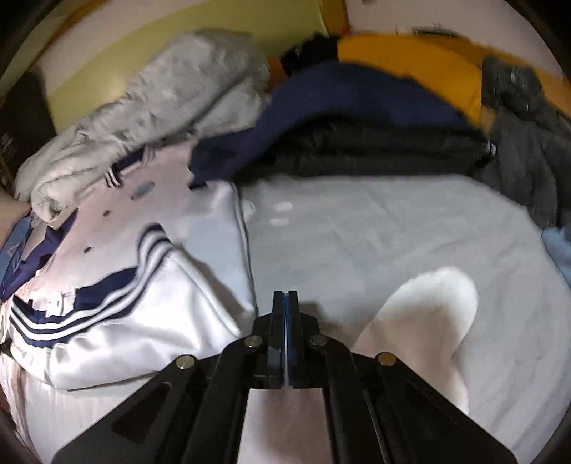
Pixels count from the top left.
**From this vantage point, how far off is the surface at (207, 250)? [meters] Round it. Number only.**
0.19

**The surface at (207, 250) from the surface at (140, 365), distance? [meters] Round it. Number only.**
0.12

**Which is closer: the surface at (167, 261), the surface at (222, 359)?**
surface at (222, 359)

